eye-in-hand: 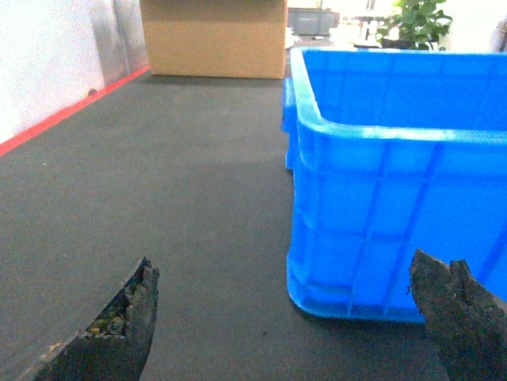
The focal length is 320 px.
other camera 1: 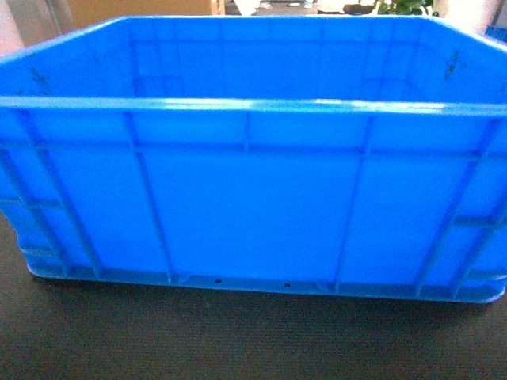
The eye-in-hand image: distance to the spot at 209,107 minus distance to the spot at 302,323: 53.0 cm
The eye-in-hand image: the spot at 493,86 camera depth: 46.1 cm
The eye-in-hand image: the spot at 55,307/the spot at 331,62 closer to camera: the spot at 55,307
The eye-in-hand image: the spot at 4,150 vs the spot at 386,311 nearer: the spot at 386,311
